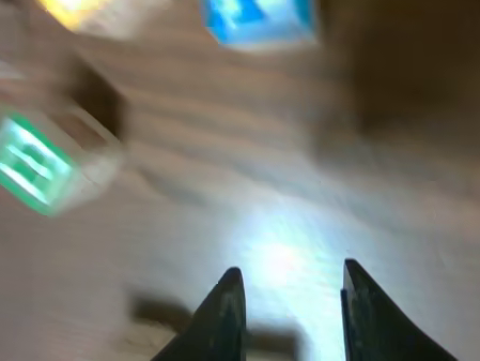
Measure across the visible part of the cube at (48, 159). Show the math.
Physical span ≈ 4.3 cm
Edge pixels: (17, 197), (87, 113)
Span in the image = √((87 − 17)² + (197 − 113)²) = 109 px
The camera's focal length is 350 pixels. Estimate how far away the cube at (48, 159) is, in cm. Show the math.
Distance from the camera = focal length × physical span ÷ span in the image = 350 × 4.3 ÷ 109 = 13.8 cm
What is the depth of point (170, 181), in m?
0.154
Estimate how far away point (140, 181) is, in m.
0.157
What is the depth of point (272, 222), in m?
0.148
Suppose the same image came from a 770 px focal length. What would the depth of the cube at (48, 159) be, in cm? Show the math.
Distance from the camera = focal length × physical span ÷ span in the image = 770 × 4.3 ÷ 109 = 30.4 cm
